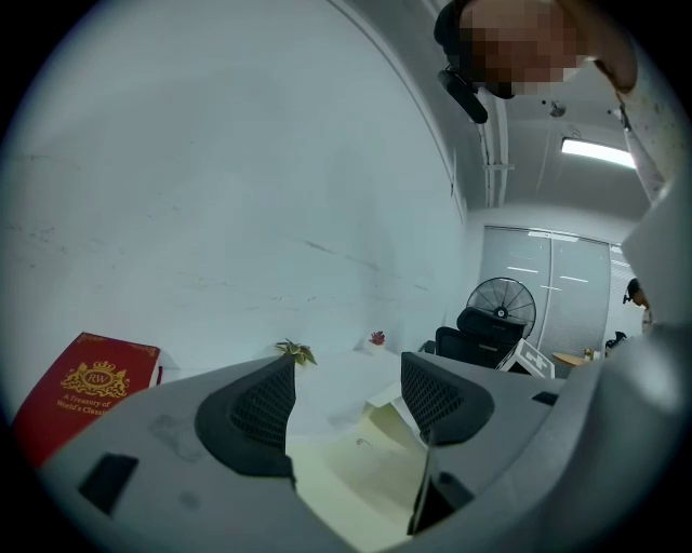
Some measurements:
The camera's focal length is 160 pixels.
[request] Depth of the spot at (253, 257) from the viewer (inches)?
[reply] 11.4 inches
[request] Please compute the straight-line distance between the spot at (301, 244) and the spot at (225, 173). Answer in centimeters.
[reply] 21.0 centimeters
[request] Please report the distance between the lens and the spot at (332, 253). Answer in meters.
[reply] 0.428 meters
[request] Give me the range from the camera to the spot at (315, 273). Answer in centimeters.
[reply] 39.9 centimeters
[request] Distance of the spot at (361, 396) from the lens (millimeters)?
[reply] 308 millimeters
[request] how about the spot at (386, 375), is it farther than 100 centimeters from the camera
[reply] No
